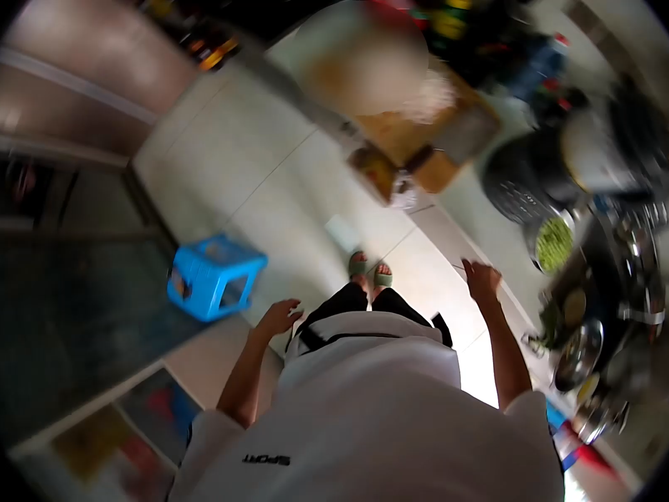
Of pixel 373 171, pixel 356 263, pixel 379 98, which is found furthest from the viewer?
pixel 356 263

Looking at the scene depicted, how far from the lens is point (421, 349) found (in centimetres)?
36.3

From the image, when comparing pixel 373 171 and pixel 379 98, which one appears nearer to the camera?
pixel 379 98

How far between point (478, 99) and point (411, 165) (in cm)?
30.4

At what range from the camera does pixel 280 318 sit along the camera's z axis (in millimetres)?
534

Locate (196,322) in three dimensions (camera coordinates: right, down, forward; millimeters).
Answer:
(-793, 416, 1282)

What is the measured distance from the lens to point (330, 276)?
145.5 cm

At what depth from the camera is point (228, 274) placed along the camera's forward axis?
3.813 ft

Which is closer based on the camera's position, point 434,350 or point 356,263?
point 434,350

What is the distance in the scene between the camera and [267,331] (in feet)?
1.575

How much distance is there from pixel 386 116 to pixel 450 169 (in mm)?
204

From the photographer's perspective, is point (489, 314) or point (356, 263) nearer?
point (489, 314)

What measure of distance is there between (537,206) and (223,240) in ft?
4.846

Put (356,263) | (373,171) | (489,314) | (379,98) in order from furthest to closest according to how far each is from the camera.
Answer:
(356,263) → (373,171) → (379,98) → (489,314)

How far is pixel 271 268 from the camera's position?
4.787ft

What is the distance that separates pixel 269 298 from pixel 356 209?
0.706 m

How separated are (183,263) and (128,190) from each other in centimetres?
109.2

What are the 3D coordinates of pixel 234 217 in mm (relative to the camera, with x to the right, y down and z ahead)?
(-609, -204, 1480)

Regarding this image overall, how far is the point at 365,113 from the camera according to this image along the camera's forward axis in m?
0.584

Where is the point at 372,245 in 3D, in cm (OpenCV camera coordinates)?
(20.4, -3.1, 139.4)

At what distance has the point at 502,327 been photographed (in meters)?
0.441

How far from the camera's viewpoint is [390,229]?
134.0 cm

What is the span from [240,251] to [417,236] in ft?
3.204
